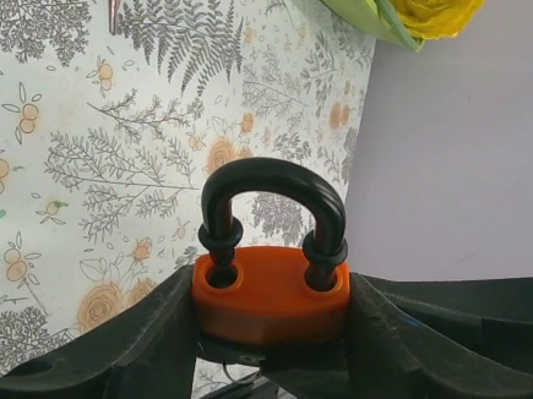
how far the orange padlock at x=270, y=293 from gripper fingers
2.4 cm
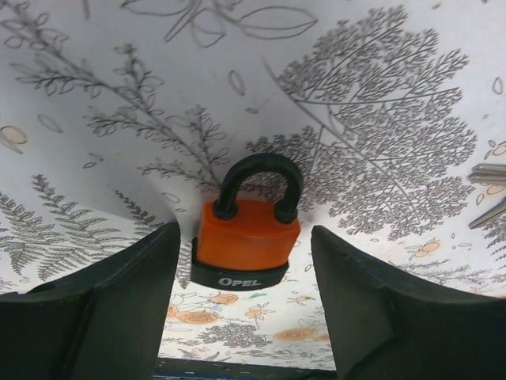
how far the orange padlock from gripper fingers
2.6 cm
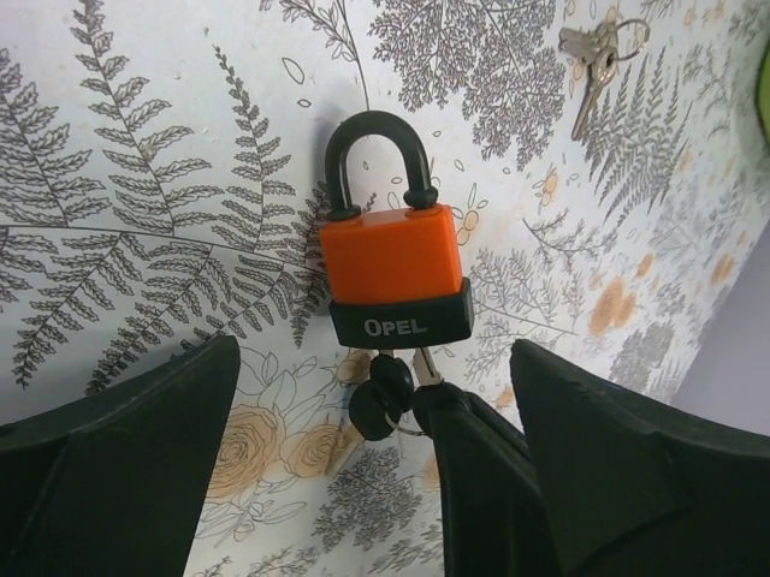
how far the orange padlock at x=391, y=255 from gripper fingers
3.1 cm
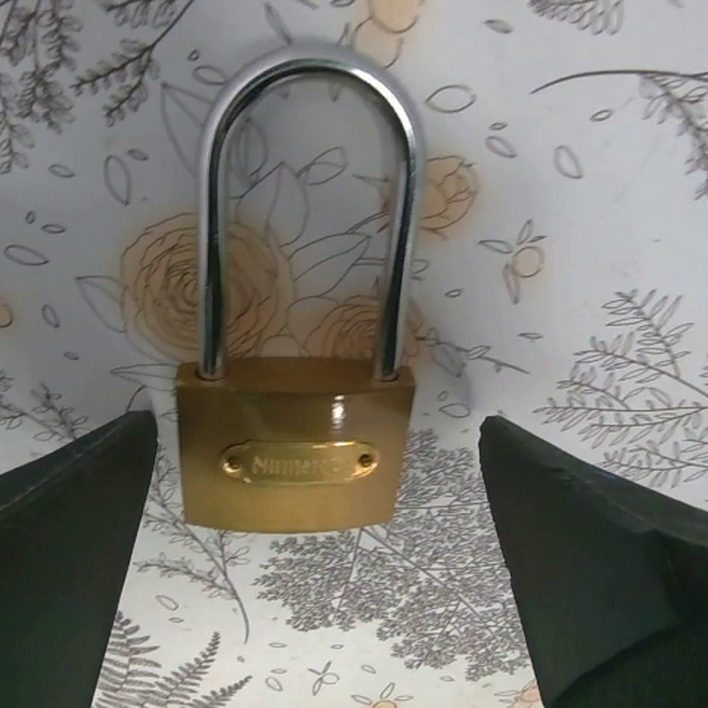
how far the steel shackle at x=309, y=177 from gripper fingers
6.2 cm
